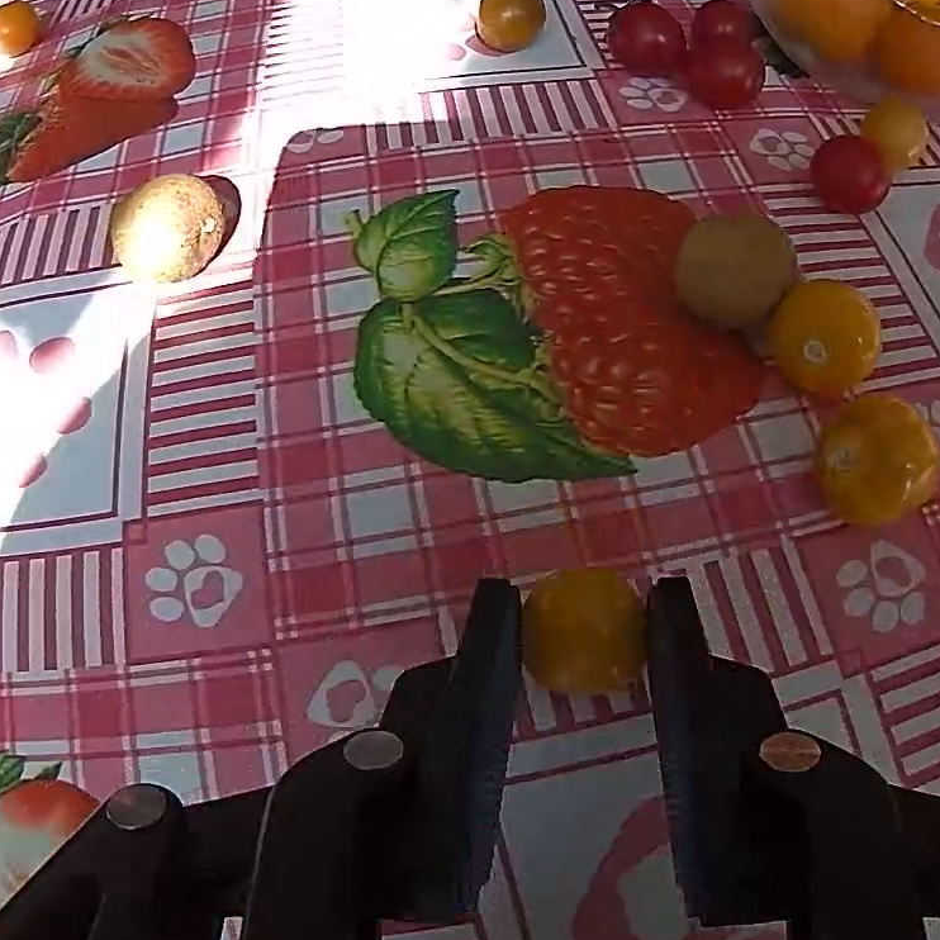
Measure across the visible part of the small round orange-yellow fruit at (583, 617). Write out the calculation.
True size ~ 2.0 cm
Endpoints: (583, 568), (583, 692)
Size in the image = 692 - 568 = 124 px
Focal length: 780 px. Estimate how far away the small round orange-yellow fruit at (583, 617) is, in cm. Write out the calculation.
Depth = focal length * true size / size in the image = 780 * 2.0 / 124 = 12.6 cm
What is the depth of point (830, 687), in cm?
12.9
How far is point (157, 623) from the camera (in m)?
0.12
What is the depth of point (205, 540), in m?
0.13
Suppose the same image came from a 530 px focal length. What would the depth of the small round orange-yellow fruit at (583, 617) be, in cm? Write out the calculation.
Depth = focal length * true size / size in the image = 530 * 2.0 / 124 = 8.5 cm
